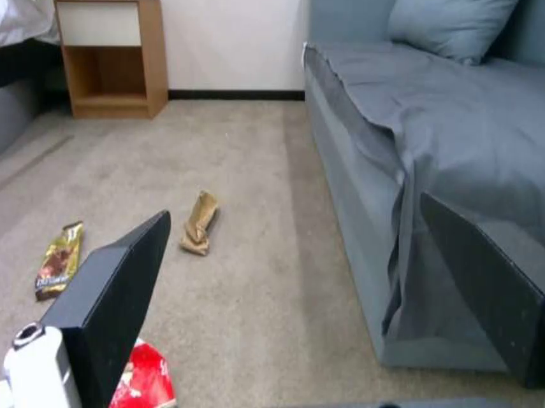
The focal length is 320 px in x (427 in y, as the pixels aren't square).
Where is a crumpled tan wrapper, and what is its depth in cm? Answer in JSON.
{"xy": [200, 221], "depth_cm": 81.8}
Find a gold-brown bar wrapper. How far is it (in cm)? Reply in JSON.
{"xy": [59, 260], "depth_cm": 71.8}
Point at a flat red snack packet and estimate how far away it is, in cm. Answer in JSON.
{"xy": [145, 382], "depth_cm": 47.6}
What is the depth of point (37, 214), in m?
0.900
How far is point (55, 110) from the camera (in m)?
1.658
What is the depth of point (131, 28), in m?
1.445
